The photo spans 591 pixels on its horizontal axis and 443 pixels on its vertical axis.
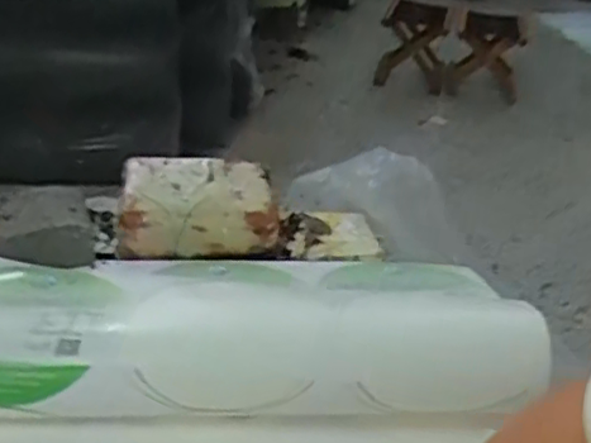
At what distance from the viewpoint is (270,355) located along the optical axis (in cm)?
58.5

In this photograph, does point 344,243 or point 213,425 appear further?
point 344,243

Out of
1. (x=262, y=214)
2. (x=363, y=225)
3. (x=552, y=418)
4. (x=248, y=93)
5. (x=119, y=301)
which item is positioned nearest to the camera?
(x=552, y=418)

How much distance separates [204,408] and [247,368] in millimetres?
43

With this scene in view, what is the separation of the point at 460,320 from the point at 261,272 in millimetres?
185

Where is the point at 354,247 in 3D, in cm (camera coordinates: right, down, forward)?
(6.1, 2.6, 77.9)

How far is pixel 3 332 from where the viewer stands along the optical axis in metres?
0.578

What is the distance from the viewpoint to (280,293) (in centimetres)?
63.5

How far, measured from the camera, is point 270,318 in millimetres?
607

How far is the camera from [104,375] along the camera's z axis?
0.559 meters

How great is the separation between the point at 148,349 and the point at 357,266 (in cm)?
22.8

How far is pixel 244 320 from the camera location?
60.3 cm

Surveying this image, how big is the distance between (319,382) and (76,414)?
17.6cm

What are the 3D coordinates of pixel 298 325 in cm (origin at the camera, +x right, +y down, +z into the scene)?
(0.2, 8.2, 60.4)

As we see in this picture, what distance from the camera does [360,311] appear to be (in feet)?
2.035

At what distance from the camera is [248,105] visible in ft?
8.437

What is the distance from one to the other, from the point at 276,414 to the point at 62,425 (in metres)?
0.152

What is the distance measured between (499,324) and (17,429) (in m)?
0.363

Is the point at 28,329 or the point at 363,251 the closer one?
the point at 28,329

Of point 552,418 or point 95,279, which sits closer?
point 552,418

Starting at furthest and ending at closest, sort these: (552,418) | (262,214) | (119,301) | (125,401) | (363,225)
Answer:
(363,225) → (262,214) → (119,301) → (125,401) → (552,418)

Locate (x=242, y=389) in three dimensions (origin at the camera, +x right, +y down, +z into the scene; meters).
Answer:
(-0.040, 0.125, 0.574)

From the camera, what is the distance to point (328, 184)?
3.111 ft
